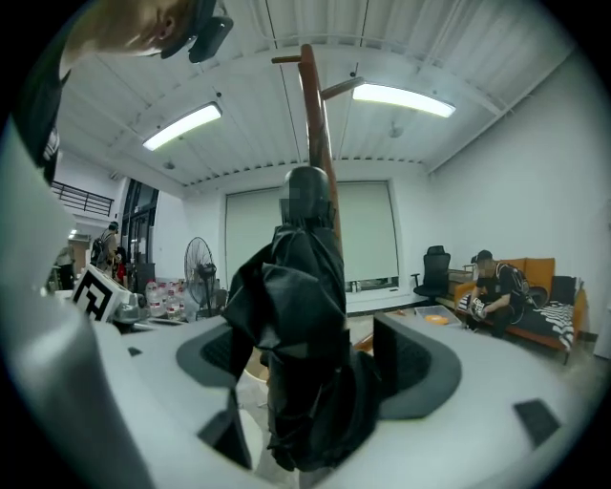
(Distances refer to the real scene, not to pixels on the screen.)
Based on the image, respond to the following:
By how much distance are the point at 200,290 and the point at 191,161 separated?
2.272 meters

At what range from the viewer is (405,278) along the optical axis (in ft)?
7.843

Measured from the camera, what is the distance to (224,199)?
2887 mm

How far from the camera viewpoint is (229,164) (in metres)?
2.353

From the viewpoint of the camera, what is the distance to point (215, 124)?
1391 millimetres

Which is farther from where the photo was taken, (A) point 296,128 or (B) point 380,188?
(B) point 380,188

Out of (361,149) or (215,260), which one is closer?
(361,149)

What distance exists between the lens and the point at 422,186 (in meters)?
2.490

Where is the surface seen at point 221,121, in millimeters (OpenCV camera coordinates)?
(-1155, -1574, 1377)

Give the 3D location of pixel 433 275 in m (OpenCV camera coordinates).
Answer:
(2.193, 0.595, 2.065)

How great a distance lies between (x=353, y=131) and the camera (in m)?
1.812

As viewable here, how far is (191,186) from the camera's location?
2.756 metres

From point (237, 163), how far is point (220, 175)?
1.959 ft

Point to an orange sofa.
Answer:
(540, 278)

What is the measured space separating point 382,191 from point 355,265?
1.651 m

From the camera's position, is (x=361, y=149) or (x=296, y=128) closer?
(x=296, y=128)

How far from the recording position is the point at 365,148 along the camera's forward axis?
2204mm

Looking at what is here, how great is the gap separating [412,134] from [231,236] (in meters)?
3.895
